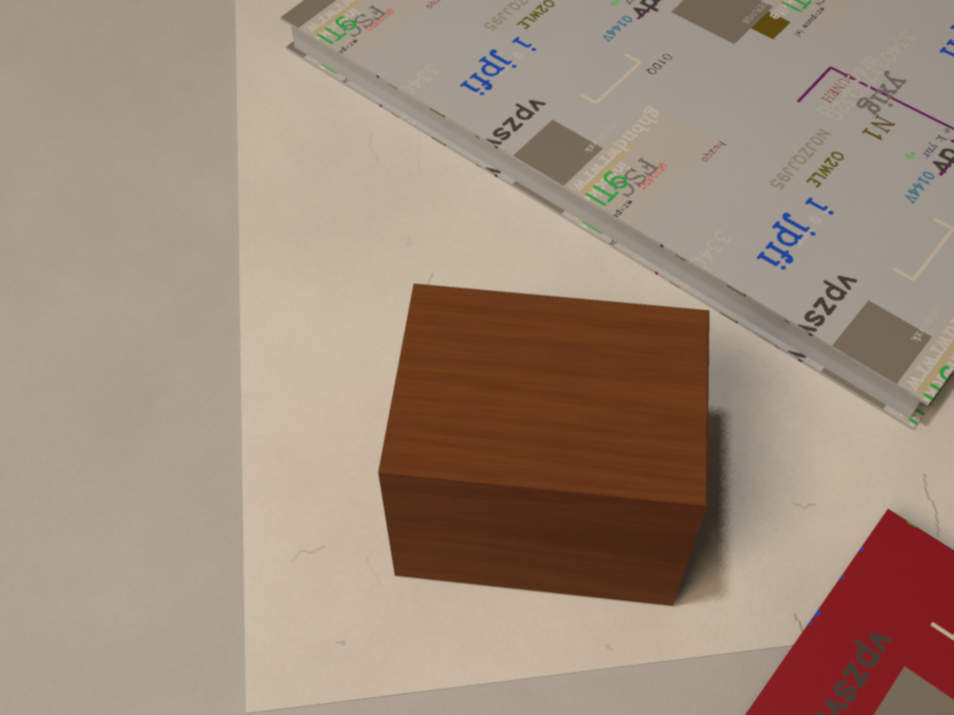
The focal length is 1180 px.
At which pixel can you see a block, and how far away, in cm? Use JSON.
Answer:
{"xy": [548, 443], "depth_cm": 20.7}

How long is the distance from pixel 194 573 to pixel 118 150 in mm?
125

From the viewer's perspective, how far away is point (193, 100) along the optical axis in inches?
12.62

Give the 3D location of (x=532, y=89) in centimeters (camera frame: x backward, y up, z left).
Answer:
(-30.5, 6.9, -1.4)

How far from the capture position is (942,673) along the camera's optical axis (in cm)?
21.6

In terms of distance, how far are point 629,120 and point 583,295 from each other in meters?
0.05

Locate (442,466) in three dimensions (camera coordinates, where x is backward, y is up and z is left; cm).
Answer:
(-20.5, -1.9, 0.6)

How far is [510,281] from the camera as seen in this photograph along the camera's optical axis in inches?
11.20

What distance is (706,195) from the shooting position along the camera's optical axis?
0.28 m

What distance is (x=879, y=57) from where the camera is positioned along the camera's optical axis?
1.019 feet

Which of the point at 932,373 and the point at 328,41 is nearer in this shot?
the point at 932,373

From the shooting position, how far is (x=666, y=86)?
12.01 inches

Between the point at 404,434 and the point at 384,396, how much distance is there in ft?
0.19

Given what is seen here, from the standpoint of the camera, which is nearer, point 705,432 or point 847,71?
point 705,432

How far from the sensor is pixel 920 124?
0.975 ft

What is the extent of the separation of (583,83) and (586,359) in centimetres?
11.5

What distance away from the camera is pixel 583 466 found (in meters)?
0.20

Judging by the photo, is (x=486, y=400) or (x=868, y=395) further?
(x=868, y=395)
